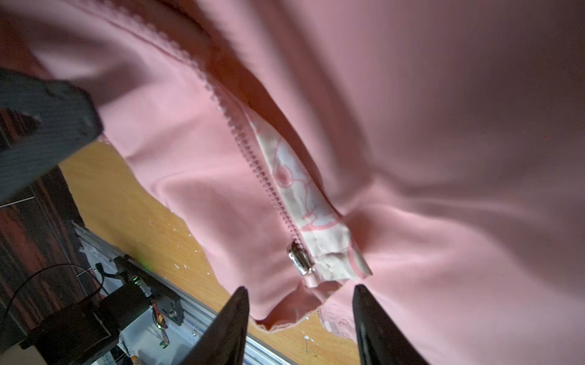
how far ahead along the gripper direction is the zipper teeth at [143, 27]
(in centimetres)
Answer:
roughly 2.1 centimetres
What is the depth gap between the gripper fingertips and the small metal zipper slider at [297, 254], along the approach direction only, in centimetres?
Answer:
roughly 3.2 centimetres
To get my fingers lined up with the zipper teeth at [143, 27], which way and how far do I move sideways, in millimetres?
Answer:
50 millimetres left
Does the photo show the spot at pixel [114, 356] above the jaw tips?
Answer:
no
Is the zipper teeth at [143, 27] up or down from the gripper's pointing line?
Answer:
up
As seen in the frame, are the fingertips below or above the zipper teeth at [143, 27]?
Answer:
below
